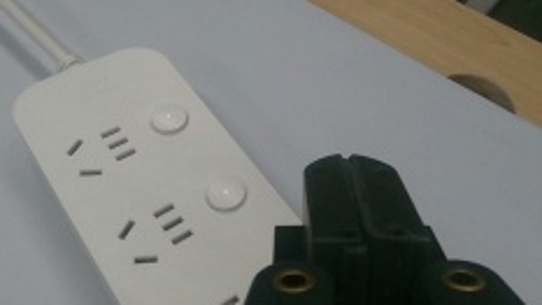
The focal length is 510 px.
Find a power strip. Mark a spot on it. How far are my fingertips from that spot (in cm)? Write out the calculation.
Where the fingertips would meet: pixel (330, 194), depth ≈ 11.2 cm
Power strip: pixel (136, 175), depth ≈ 18.7 cm
Forward = object depth − fingertip depth = 18.7 − 11.2 = 7.5 cm
Right of the fingertips ≈ -6.6 cm
Down from the fingertips ≈ -0.3 cm
Distance = √(forward² + right² + down²) = √(7.5² + (-6.6)² + (-0.3)²) = 10.0 cm
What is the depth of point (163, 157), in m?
0.193
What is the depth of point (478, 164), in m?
0.249
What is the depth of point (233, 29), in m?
0.281
